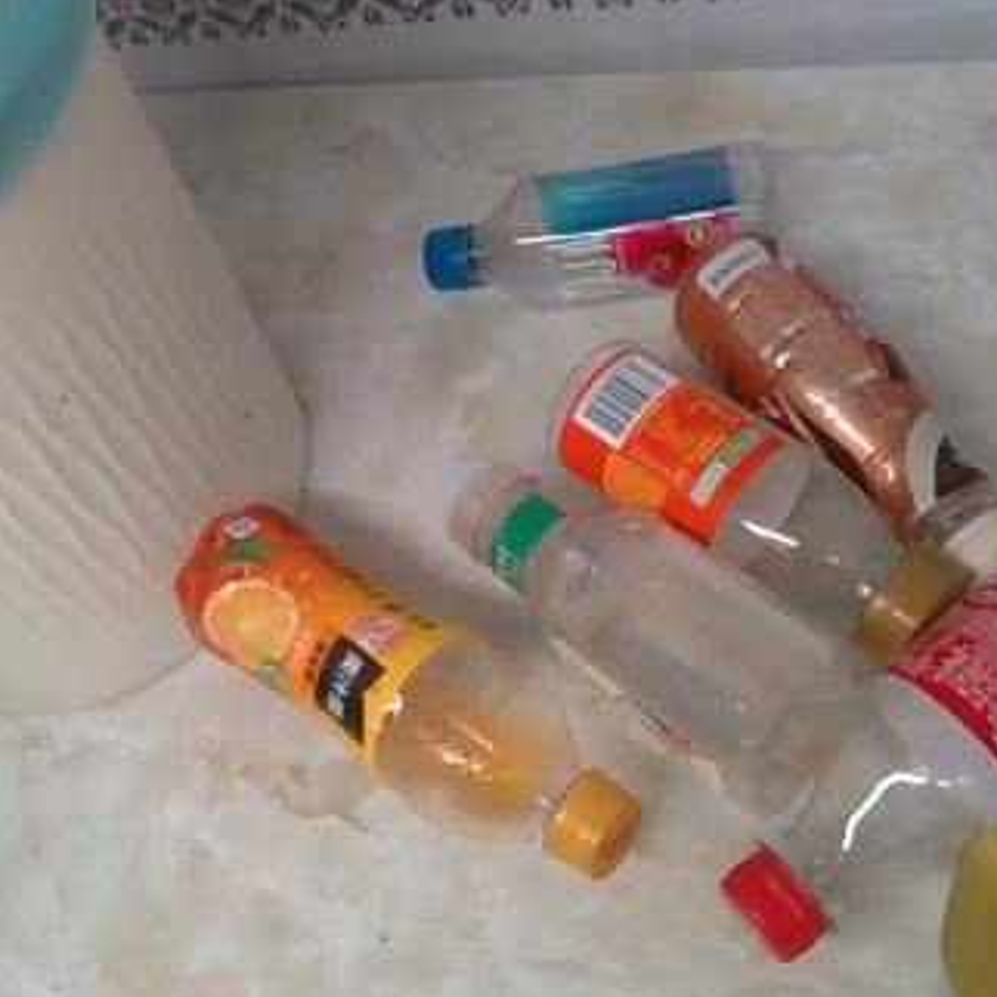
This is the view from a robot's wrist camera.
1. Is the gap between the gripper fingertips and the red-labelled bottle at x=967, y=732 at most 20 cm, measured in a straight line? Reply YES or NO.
NO.
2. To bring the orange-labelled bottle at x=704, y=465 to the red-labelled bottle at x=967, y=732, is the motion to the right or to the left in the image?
right
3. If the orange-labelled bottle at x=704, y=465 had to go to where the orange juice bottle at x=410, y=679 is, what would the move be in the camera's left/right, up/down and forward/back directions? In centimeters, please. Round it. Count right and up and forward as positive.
(-10, -7, -1)
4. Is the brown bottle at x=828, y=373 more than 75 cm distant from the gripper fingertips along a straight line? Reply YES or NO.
NO.
